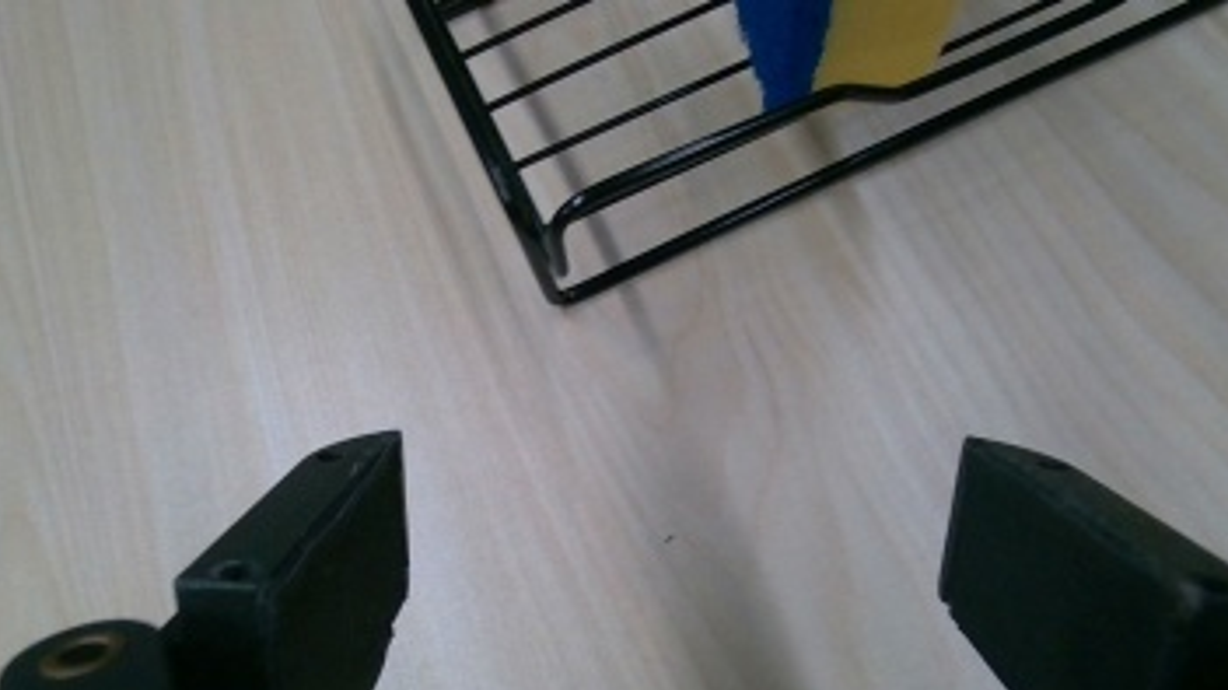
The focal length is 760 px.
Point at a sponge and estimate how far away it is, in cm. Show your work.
Pixel: (820, 43)
Endpoints: (753, 54), (939, 54)
Size in pixels = 939 − 753 = 186 px
Actual size ≈ 3.5 cm
Distance from the camera = focal length × actual size ÷ size in pixels = 760 × 3.5 ÷ 186 = 14.3 cm
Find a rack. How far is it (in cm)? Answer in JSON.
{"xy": [995, 64], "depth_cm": 19.7}
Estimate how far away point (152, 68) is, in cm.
24.1
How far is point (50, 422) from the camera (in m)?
0.204
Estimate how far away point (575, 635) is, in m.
0.167
